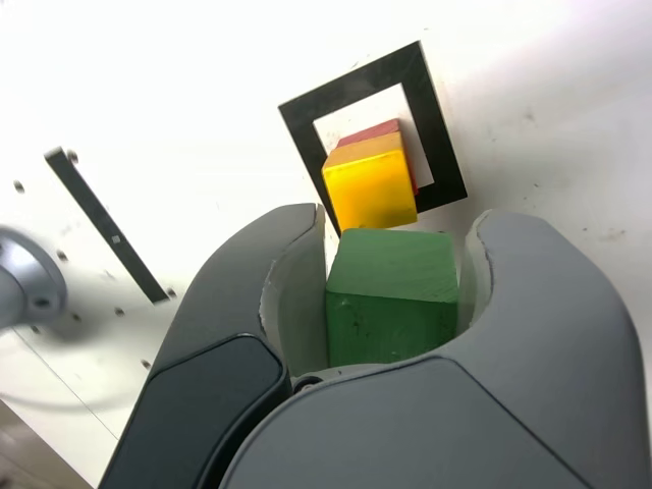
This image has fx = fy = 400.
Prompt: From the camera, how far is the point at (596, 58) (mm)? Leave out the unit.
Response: 227

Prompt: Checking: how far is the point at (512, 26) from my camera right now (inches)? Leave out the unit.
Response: 8.9

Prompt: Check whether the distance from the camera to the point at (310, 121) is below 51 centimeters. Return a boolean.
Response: True

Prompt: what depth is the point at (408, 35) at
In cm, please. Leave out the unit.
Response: 23.5

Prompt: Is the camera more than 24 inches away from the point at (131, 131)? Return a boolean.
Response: False

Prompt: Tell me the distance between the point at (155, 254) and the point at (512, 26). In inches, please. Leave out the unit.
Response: 12.0

